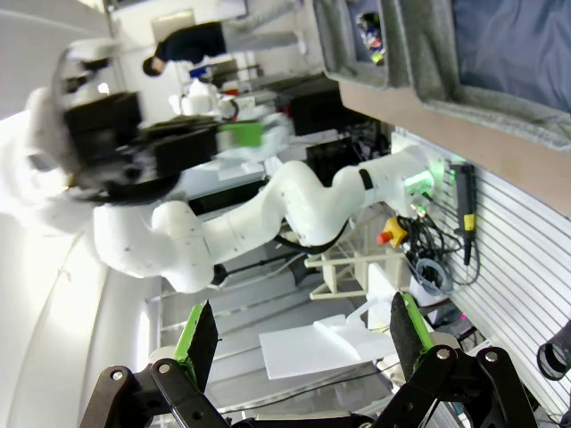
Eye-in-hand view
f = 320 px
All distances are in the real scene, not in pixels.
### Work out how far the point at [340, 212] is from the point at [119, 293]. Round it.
About 2.8 m, straight-line.

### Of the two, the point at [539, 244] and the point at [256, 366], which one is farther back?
The point at [256, 366], it's more distant.

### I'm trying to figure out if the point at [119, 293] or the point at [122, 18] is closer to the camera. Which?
The point at [119, 293] is nearer.

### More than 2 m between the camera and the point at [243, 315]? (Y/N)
Y

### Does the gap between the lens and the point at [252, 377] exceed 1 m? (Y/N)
Y

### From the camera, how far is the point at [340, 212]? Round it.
0.8 m, roughly.

